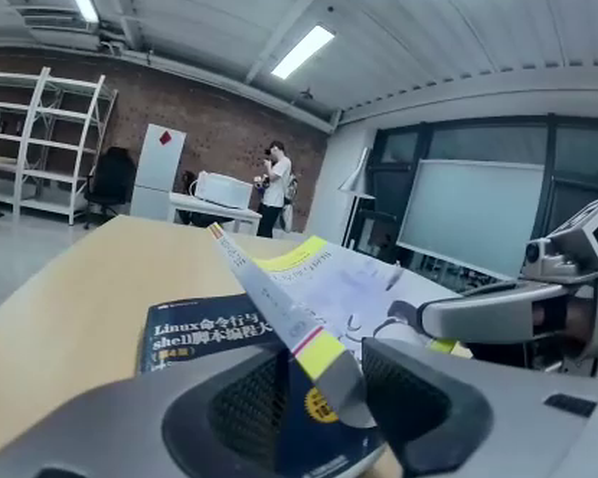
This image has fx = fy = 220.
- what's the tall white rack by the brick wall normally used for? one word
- Storage
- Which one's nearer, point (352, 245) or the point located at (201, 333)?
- the point located at (201, 333)
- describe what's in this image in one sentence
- A gripper holds a book by its edge over a wooden table with other books on it, while a person stands in the background of a room with a brick wall and metal shelves.
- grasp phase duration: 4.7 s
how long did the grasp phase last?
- The grasp phase lasted 4.7 s.
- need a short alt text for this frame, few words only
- Robot gripper grasping a book
